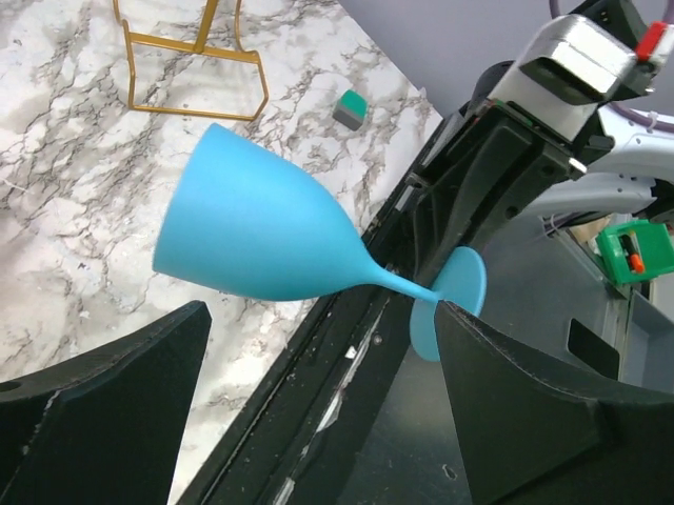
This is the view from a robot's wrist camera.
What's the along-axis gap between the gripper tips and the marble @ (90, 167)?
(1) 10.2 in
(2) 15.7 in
(1) 10.2 in
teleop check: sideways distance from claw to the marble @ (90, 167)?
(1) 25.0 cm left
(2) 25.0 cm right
(1) 25.0 cm left
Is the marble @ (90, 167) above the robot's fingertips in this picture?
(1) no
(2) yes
(2) yes
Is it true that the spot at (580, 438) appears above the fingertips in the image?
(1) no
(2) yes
(1) no
